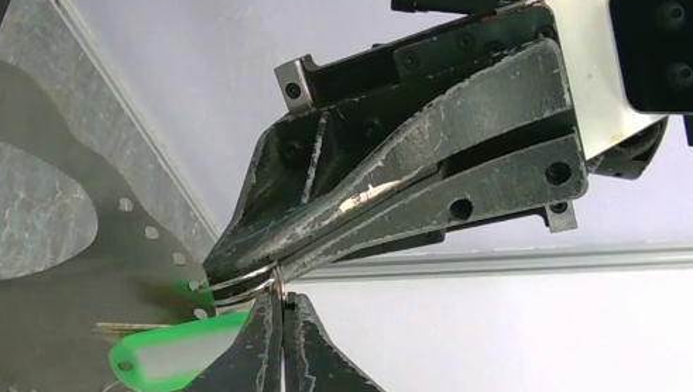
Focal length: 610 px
Prompt: From the viewpoint of this shot, is point (158, 123) under 60 centimeters away? True or false?
Response: false

Prompt: What's nearer the camera in this picture, point (573, 220) or point (634, 380)?
Response: point (573, 220)

Prompt: How far would I have to move to get from point (203, 4) to point (158, 123) in a straight line? Report lengths in centimetres. Leave out the unit.
Response: 21.8

Prompt: Please determine whether point (203, 4) is closer to the camera than point (483, 322). True or false?
Response: true

Prompt: camera to point (511, 71) distance pls
Report lengths in centimetres. Leave out the unit.
Response: 18.8

